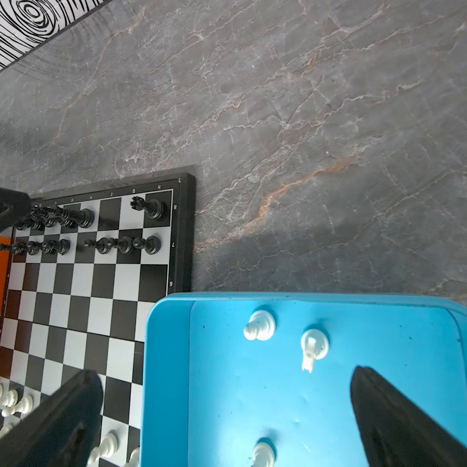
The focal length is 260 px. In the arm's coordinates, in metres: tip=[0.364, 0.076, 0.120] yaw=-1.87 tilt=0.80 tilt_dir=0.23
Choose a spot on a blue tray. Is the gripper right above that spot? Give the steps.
Blue tray: pixel (231, 393)
Spot straight below the gripper: (290, 335)
Error right in the image ≈ -0.047 m
Error up in the image ≈ -0.043 m
Image right, in the arm's axes = (cos(yaw), sin(yaw)) = (cos(-1.87), sin(-1.87)) = (-0.295, -0.956)
Image up, in the arm's axes = (-sin(yaw), cos(yaw)) = (0.956, -0.295)
Move = error right * image right + error up * image up = -0.047 * (-0.295, -0.956) + (-0.043) * (0.956, -0.295) = (-0.027, 0.058) m
New position = tip + move = (0.364, 0.076) + (-0.027, 0.058) = (0.337, 0.134) m
Distance to move = sqrt((-0.027)^2 + 0.058^2) = 0.064 m
Lined up (within 0.02 m)? 0.064 >= 0.02, so no
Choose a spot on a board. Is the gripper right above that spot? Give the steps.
Board: pixel (81, 299)
Spot straight below the gripper: (290, 335)
Error right in the image ≈ -0.210 m
Error up in the image ≈ 0.022 m
Image right, in the arm's axes = (cos(yaw), sin(yaw)) = (cos(-1.87), sin(-1.87)) = (-0.295, -0.956)
Image up, in the arm's axes = (-sin(yaw), cos(yaw)) = (0.956, -0.295)
Move = error right * image right + error up * image up = -0.210 * (-0.295, -0.956) + 0.022 * (0.956, -0.295) = (0.083, 0.194) m
New position = tip + move = (0.364, 0.076) + (0.083, 0.194) = (0.447, 0.270) m
Distance to move = sqrt(0.083^2 + 0.194^2) = 0.211 m
Lined up (within 0.02 m)? 0.211 >= 0.02, so no
